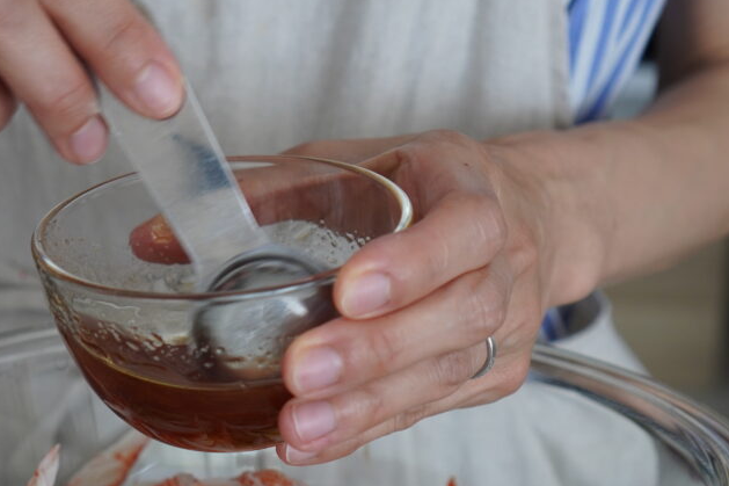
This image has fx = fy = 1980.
How broad is the small glass bowl near (161, 303)?
1: 7.1 cm 2: 5.0 cm 3: 10.1 cm
=> 3
Judging from the image, how far is the spoon handle near (187, 180) from the metal spoon near (218, 239)?
1: 0.4 cm 2: 0.2 cm 3: 1.0 cm 4: 2.1 cm
=> 4
Depth estimate for the small glass bowl near (161, 303), please.
1: 50.5 cm 2: 75.3 cm
=> 1
